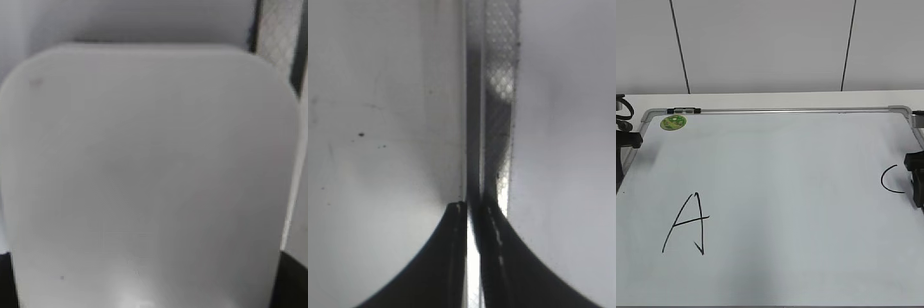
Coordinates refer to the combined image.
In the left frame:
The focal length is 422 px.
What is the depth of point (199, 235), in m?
0.092
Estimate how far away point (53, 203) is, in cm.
8.9
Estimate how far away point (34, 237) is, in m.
0.093
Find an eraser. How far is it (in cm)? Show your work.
Position in the image: (144, 224)
Edges: (7, 229), (281, 229)
Span in the image = 281 - 7 = 274 px
True span ~ 6.0 cm
Distance from the camera = focal length * true span / span in the image = 422 * 6.0 / 274 = 9.2 cm
